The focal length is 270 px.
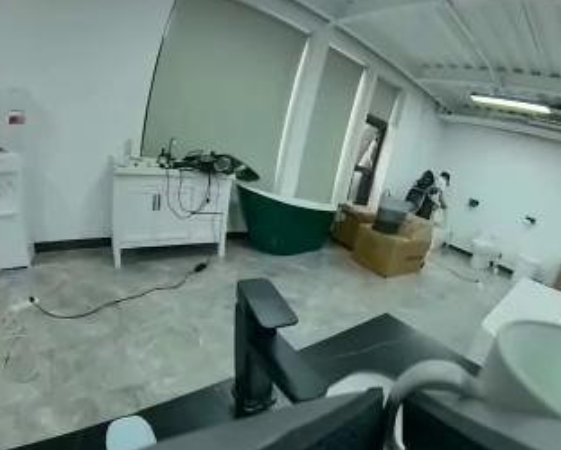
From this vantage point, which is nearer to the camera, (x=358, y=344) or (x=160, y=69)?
(x=358, y=344)

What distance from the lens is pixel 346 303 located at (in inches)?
85.28

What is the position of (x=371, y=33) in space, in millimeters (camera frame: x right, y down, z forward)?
(957, -2499, 3034)

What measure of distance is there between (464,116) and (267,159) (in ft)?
12.17

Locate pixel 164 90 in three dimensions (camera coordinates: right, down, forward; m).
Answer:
(-1.166, -1.263, 2.628)

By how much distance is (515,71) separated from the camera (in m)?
2.36

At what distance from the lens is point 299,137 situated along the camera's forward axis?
338.7 centimetres

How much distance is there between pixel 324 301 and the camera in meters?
2.16

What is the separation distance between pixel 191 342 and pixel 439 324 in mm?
1884

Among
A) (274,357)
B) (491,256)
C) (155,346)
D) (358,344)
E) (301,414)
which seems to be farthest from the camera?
(491,256)

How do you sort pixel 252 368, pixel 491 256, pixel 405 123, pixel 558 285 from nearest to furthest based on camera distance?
pixel 252 368
pixel 558 285
pixel 491 256
pixel 405 123

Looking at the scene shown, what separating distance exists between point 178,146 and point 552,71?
421.5cm

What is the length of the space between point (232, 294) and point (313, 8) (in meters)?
3.00

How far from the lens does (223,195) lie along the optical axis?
8.548 feet

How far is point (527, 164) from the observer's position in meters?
3.27

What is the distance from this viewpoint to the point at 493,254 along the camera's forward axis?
11.254 feet

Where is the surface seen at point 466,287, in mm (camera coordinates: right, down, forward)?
(2278, 769, 2770)

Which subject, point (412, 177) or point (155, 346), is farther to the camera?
point (412, 177)

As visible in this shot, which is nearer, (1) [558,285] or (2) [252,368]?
(2) [252,368]

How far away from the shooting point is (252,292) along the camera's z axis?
32.1 centimetres

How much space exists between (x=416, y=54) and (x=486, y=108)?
1.83 m

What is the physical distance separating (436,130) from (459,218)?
6.170ft

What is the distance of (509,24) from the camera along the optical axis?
1680 mm
